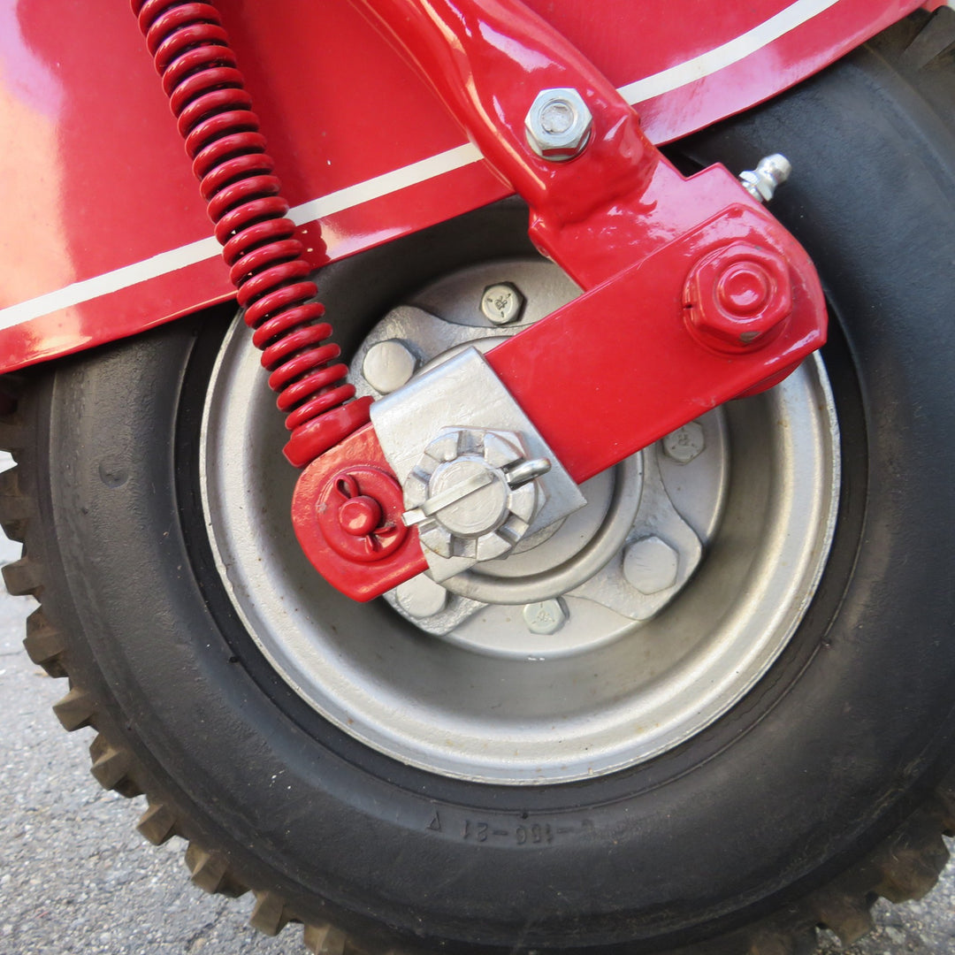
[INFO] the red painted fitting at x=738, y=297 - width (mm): 33
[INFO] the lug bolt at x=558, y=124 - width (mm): 22
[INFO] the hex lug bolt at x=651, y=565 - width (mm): 22
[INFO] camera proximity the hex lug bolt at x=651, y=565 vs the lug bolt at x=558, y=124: lug bolt
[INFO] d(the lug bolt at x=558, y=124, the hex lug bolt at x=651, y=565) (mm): 181
